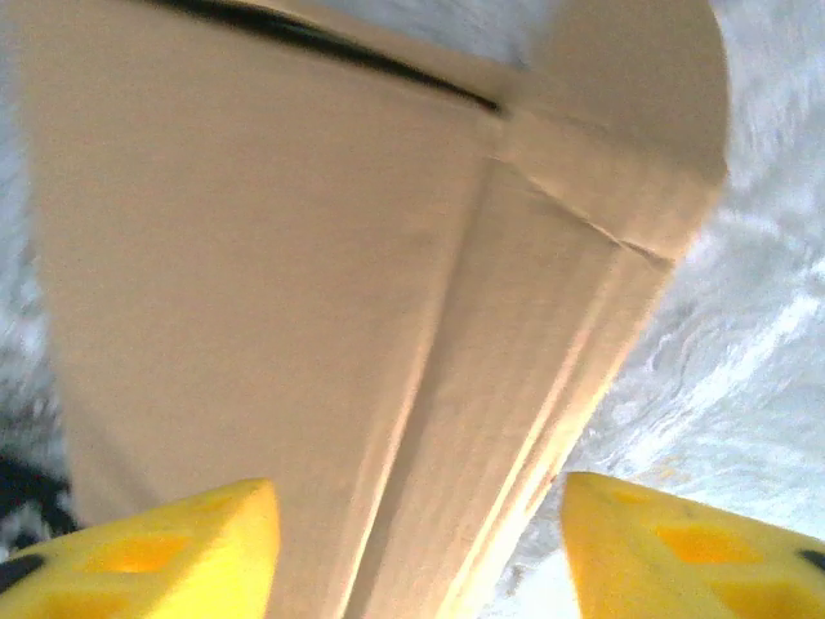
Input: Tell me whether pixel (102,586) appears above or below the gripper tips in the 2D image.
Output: below
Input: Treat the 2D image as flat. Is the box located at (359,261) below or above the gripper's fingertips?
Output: above
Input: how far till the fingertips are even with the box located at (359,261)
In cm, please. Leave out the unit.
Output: 11.1
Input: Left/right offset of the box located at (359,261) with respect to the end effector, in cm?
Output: 2.1 to the left
